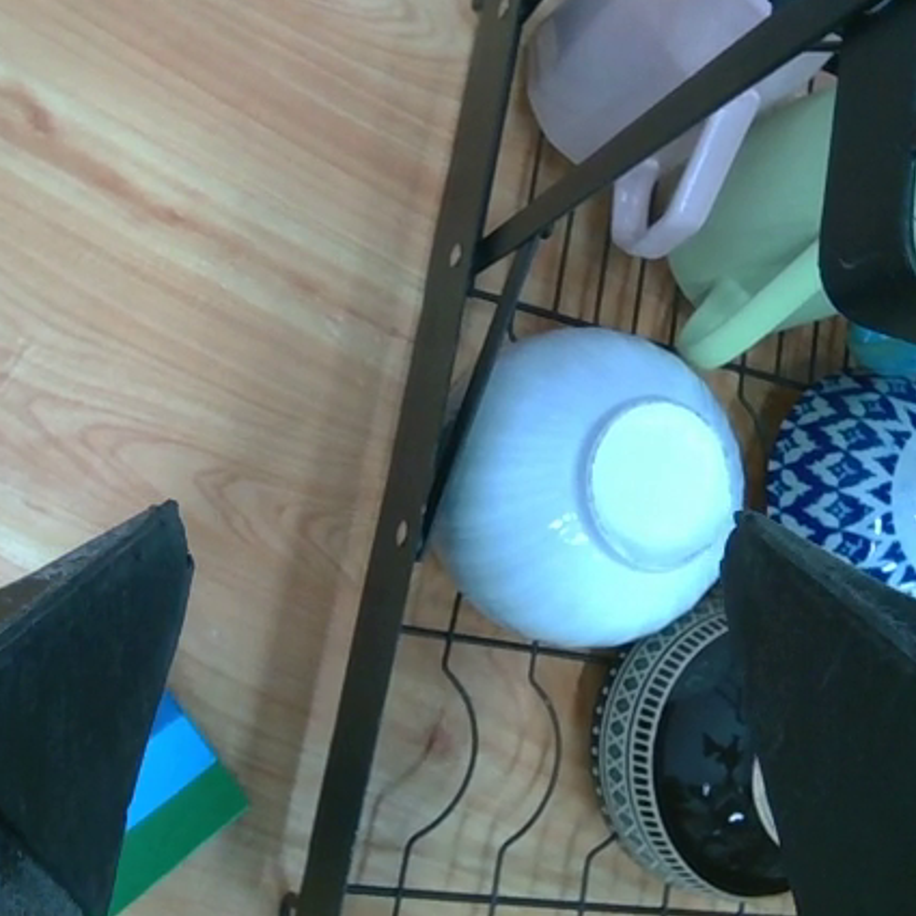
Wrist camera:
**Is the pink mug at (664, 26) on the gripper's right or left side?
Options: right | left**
right

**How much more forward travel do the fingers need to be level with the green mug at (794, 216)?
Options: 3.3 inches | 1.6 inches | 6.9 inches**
6.9 inches

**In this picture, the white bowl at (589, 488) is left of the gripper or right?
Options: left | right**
right

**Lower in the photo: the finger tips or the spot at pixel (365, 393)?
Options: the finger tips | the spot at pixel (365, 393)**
the finger tips

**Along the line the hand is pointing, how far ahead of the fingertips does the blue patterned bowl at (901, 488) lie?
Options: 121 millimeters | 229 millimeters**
121 millimeters

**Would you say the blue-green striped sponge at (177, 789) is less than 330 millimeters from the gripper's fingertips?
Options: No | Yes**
Yes

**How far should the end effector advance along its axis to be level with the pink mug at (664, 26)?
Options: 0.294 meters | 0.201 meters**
0.201 meters

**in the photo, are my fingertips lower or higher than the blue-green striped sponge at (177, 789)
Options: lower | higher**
higher

